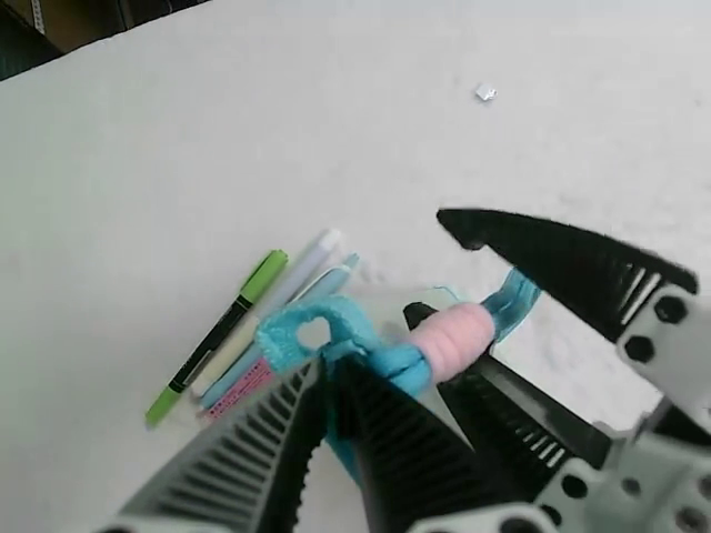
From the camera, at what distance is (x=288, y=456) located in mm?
95

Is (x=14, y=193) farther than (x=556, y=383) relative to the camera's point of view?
Yes

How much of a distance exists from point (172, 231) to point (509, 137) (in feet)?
0.817

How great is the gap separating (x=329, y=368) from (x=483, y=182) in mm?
249

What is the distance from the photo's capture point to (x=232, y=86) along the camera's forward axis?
0.389 m

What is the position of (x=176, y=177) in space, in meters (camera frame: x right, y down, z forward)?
(-0.135, -0.069, 0.378)

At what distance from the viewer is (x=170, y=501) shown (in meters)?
0.079

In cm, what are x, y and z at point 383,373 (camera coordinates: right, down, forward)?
(0.7, 2.6, 12.2)

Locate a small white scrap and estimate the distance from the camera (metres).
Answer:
[486, 91], 0.357 metres

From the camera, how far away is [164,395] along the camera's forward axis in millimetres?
326

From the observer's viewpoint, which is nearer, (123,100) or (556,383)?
(556,383)

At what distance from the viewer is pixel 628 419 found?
30.0 cm

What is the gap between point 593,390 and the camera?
0.307 metres

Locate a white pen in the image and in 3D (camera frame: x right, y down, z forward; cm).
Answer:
[302, 265], at (-3.6, -0.2, 34.1)

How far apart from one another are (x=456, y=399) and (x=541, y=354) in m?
0.176

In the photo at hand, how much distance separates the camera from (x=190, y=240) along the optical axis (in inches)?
14.33

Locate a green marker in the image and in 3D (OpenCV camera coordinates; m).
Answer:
(223, 334), at (-0.087, 0.044, 0.332)

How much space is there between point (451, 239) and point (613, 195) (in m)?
0.107

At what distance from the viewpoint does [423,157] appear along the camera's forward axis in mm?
353
